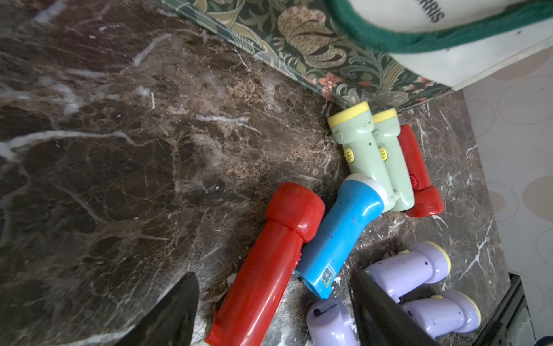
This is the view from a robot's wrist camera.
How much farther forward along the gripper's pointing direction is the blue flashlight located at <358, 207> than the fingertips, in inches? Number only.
4
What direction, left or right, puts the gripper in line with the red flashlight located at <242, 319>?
left
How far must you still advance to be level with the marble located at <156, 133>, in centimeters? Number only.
8
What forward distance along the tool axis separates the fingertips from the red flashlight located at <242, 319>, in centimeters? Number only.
1
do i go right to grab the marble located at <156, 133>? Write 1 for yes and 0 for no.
0
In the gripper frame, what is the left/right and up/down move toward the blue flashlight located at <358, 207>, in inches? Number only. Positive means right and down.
+3, +1
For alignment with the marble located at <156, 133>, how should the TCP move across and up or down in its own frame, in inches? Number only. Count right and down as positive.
-4, -2
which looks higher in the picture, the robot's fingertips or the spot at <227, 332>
the robot's fingertips
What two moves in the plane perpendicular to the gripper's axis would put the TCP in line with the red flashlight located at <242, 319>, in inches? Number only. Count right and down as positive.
-1, +2
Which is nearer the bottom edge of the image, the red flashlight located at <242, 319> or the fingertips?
the red flashlight located at <242, 319>
